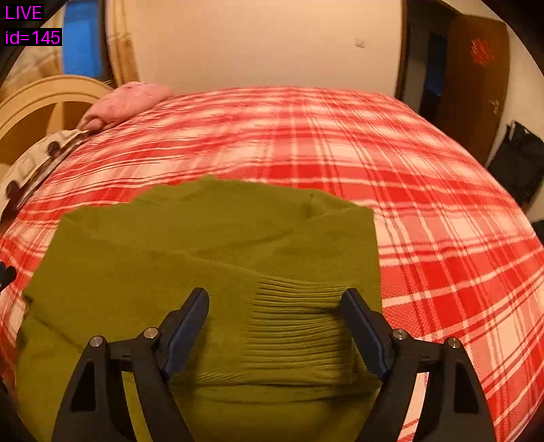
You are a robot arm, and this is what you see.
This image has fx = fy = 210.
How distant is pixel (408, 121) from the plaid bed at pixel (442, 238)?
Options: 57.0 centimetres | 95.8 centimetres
57.0 centimetres
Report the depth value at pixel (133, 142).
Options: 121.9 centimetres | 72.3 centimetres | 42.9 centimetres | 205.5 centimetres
42.9 centimetres
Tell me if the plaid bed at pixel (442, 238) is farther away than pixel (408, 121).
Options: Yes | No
No
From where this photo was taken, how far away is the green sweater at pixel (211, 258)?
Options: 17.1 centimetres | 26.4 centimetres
17.1 centimetres
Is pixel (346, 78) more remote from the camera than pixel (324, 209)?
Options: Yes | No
Yes
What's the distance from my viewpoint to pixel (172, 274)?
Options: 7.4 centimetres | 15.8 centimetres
15.8 centimetres
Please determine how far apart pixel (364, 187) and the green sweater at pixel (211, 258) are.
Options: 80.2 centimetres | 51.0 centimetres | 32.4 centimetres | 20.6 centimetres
20.6 centimetres
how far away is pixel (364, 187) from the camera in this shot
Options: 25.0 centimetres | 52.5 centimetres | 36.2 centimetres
25.0 centimetres
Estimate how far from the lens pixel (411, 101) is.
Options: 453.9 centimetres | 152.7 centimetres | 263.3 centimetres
263.3 centimetres
